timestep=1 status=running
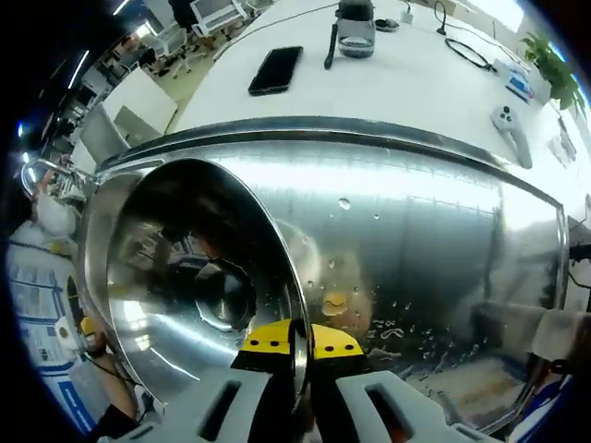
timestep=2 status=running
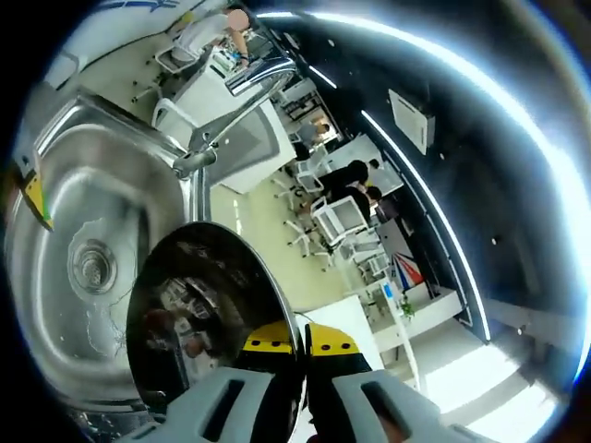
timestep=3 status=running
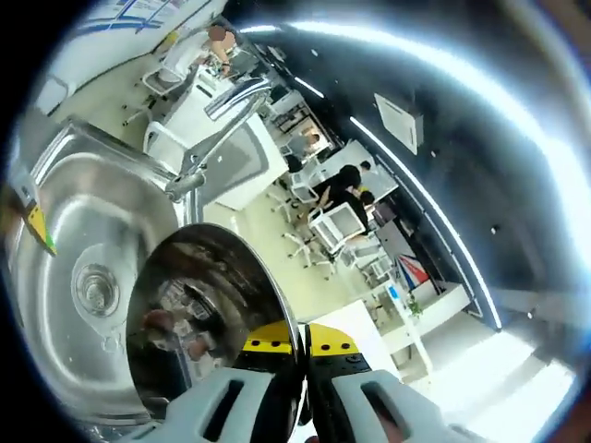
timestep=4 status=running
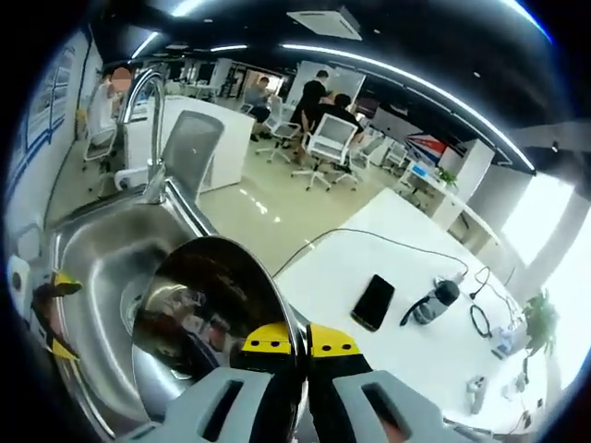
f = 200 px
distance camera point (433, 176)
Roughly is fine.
About 126 inches from the camera.

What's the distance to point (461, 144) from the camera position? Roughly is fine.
Estimated at 135 inches.

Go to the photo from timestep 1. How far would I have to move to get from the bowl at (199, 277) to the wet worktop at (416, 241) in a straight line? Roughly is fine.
It comes to 8 inches.

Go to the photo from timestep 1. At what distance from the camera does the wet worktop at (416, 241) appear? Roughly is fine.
I'd estimate 6 inches.

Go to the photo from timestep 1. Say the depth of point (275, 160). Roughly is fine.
Approximately 8 inches.

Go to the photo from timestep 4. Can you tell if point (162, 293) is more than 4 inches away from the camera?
Yes.

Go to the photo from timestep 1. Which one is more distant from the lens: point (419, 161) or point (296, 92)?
It's point (296, 92).

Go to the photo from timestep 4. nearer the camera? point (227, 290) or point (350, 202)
It's point (227, 290).

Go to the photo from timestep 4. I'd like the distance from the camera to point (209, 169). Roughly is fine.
The depth is 64 inches.

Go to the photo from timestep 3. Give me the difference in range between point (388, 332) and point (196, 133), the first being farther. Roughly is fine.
by 68 inches

